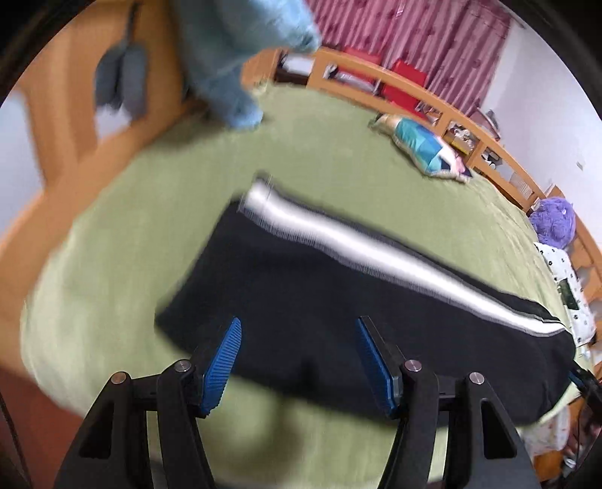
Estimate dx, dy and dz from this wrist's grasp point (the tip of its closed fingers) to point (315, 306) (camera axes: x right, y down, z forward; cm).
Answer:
(1.7, 0.9, 9.3)

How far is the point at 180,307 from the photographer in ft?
0.604

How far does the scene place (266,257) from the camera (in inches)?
9.30

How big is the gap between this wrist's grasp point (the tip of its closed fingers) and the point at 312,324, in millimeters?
85

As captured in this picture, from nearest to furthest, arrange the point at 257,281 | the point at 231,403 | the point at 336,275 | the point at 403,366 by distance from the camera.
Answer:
the point at 403,366, the point at 231,403, the point at 257,281, the point at 336,275

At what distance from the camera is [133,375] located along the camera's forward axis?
13.4 cm

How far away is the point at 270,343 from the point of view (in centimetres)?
18.9

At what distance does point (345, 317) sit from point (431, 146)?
0.675 m

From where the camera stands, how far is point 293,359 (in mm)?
185

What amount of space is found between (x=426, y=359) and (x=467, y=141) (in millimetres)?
2059

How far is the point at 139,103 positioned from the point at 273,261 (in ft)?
1.375

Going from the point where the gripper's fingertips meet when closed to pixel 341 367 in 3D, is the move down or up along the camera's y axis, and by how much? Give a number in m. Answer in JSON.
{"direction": "down", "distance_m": 0.061}

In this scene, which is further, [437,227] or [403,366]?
[437,227]

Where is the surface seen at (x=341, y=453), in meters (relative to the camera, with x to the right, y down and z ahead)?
(0.038, 0.166, 0.146)

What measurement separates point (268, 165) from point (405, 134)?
21.23 inches

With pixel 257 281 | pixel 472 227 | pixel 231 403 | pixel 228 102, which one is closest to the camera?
pixel 231 403

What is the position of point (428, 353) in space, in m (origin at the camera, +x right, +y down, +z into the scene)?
(0.153, 0.107, 0.225)

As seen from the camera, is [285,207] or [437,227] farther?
[437,227]

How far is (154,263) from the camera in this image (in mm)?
205

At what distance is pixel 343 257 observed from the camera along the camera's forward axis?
265 mm

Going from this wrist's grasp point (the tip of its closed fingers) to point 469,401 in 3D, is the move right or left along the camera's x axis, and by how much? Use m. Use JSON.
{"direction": "right", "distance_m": 0.058}

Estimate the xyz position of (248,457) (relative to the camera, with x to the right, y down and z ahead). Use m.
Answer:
(-0.038, 0.150, 0.127)

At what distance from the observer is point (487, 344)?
253 mm

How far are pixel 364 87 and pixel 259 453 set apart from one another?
206.7 cm

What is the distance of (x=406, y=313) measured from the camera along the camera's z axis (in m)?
0.249

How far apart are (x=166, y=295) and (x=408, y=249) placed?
1.026 ft

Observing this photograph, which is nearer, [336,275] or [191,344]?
[191,344]
